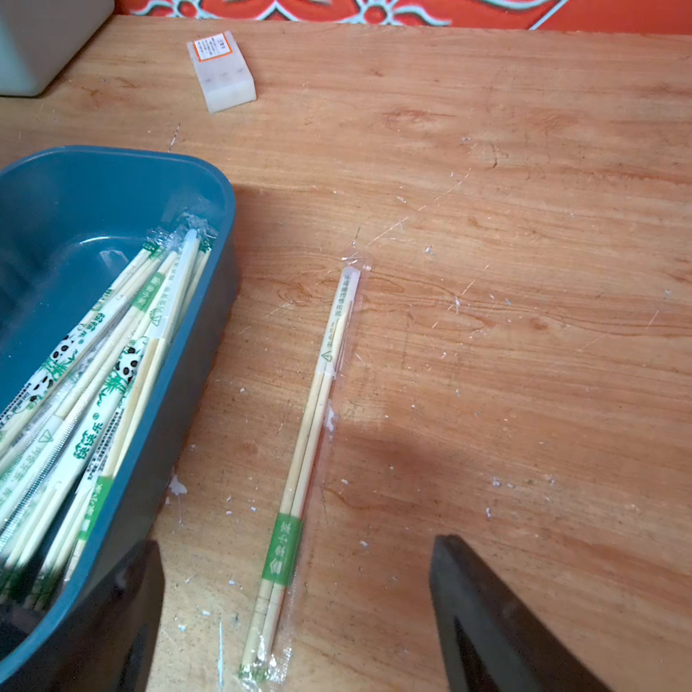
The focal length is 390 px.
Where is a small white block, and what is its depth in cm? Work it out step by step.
Location: (225, 78)
Opposite edges: (198, 79), (245, 62)
Span in the image = √((245 - 198)² + (79 - 62)²) = 50 px
Real span ≈ 4.7 cm
Depth = focal length × real span / span in the image = 390 × 4.7 / 50 = 36.7 cm
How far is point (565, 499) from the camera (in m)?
0.187
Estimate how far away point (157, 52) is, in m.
0.433
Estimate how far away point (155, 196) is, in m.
0.256
